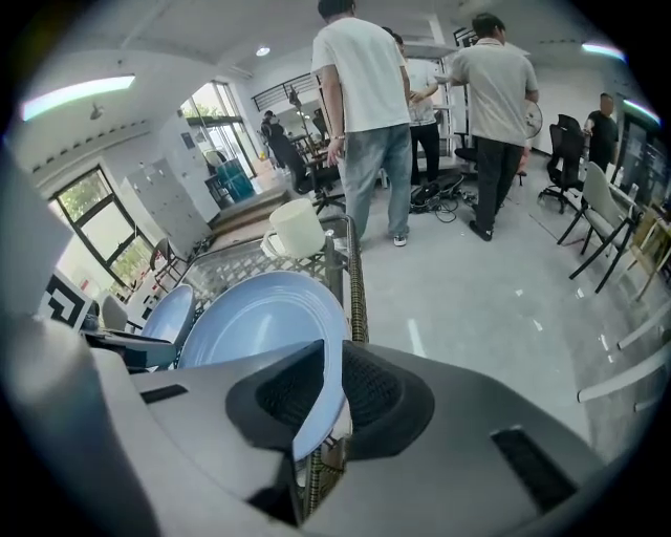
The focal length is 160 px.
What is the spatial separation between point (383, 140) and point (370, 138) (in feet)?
0.24

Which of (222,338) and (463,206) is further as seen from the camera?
(463,206)

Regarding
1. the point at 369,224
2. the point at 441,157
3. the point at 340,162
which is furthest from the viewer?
the point at 441,157

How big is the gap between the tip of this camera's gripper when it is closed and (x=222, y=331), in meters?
0.15

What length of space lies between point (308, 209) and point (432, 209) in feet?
5.15

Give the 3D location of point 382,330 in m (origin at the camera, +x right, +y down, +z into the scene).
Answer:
(0.262, 0.368, 0.832)

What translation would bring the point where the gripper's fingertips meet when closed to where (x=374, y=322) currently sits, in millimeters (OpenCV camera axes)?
(235, 279, 767)

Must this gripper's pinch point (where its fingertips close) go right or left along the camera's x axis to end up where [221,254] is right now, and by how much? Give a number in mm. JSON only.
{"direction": "left", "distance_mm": 370}

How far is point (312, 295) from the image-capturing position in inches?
8.05

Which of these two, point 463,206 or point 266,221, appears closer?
point 463,206

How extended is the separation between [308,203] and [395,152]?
0.90m

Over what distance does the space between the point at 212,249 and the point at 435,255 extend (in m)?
3.11

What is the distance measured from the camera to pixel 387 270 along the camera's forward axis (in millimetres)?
1093

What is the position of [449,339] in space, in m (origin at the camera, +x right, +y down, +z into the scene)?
(0.602, 0.392, 0.688)

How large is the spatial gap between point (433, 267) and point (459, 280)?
0.19m

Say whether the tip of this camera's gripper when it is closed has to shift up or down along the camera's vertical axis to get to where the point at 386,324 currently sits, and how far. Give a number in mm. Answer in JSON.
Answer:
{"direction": "down", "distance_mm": 285}

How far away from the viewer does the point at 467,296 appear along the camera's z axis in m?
0.80

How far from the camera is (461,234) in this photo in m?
1.10

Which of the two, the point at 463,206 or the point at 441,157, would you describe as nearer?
the point at 463,206

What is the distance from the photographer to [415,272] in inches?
40.06

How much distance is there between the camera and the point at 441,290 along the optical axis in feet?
2.88

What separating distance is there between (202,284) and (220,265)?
0.08 m

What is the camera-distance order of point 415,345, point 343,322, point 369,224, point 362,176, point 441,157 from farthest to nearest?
point 441,157 → point 369,224 → point 362,176 → point 415,345 → point 343,322

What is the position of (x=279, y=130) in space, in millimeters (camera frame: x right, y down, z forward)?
(-597, -1438, 1338)

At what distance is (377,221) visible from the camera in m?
1.48

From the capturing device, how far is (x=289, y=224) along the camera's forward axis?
9.92 inches

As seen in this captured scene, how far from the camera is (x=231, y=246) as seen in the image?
0.46 m
